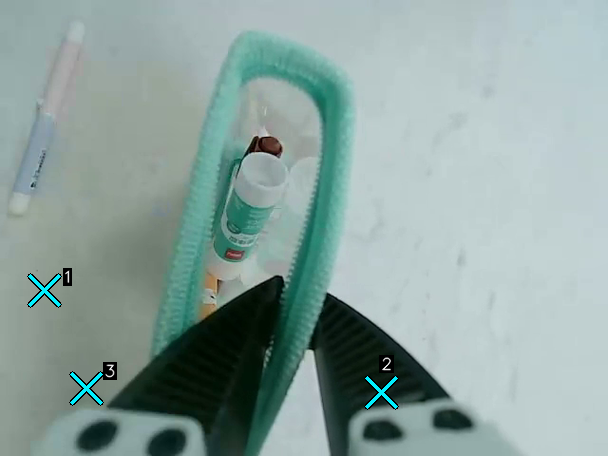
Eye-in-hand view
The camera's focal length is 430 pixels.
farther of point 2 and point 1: point 1
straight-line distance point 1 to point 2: 28 centimetres
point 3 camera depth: 29 centimetres
